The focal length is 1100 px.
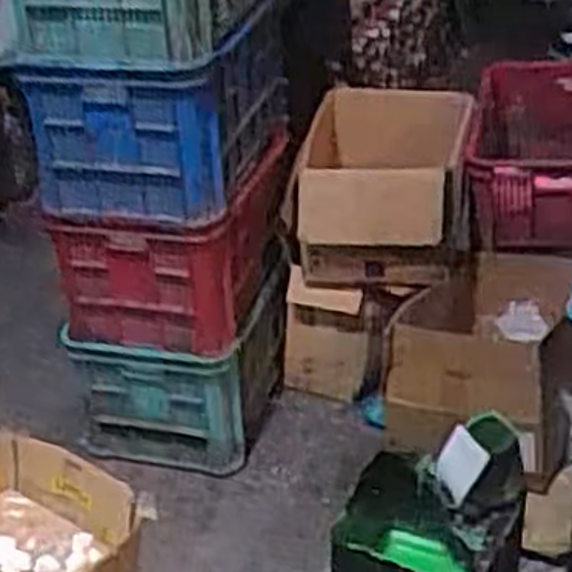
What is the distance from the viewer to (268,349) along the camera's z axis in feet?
6.995

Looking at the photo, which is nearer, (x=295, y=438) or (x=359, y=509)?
(x=359, y=509)

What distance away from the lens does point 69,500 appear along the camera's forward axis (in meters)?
1.598

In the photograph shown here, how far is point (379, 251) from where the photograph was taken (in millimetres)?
1963

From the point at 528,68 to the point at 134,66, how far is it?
1082 mm

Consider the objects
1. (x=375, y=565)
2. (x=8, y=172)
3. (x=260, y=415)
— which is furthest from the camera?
(x=8, y=172)

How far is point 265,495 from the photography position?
199.0 cm

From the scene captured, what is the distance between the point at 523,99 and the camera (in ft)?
7.929

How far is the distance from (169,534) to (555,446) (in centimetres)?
69.0

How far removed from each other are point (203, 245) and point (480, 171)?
1.838 feet

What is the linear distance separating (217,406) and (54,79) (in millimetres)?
630

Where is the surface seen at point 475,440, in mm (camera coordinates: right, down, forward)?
(258, 211, 1509)

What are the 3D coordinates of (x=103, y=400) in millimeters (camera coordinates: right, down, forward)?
(-341, 215, 2053)

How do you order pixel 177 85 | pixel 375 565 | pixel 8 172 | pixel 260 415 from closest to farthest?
pixel 375 565 → pixel 177 85 → pixel 260 415 → pixel 8 172

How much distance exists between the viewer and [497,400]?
1.839 meters

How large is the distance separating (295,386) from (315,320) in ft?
0.499

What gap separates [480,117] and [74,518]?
1.060 meters

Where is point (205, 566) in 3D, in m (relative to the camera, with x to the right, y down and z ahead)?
(-0.139, 0.485, 1.893)

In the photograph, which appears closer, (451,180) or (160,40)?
(160,40)

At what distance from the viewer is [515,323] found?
79.34 inches

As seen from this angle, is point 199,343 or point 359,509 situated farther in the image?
point 199,343

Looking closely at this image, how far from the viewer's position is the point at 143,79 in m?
1.649

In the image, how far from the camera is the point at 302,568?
73.09 inches
